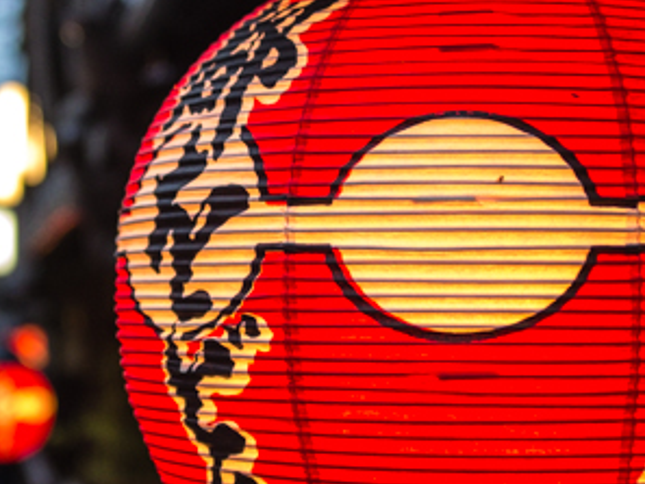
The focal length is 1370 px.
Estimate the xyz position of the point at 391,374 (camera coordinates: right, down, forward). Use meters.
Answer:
(0.09, 0.17, 1.80)

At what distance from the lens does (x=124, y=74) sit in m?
7.97

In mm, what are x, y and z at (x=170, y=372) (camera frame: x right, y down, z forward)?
(-227, 194, 2051)

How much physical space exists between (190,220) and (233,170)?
0.34 feet

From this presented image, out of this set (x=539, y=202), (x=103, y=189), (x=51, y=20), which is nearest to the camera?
(x=539, y=202)

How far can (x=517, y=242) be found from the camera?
1.75 m

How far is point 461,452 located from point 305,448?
0.23 metres

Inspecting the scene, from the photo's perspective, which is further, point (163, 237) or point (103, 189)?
point (103, 189)

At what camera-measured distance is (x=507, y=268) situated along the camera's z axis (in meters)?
1.75

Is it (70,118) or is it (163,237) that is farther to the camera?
(70,118)

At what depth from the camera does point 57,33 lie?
14.0m

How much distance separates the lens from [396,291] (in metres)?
1.78

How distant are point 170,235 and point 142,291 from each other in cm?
13

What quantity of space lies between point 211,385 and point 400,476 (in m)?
0.31

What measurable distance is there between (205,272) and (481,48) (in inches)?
19.3

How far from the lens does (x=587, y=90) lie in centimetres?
184

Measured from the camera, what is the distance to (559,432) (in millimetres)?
1798

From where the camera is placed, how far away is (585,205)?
1775 millimetres

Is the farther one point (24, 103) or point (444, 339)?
point (24, 103)

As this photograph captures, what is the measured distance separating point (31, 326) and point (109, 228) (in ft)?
39.9

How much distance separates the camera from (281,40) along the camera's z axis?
2038 mm

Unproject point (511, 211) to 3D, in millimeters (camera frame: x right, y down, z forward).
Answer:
(231, -39, 1749)

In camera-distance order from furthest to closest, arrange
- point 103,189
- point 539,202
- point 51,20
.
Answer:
point 51,20 > point 103,189 > point 539,202
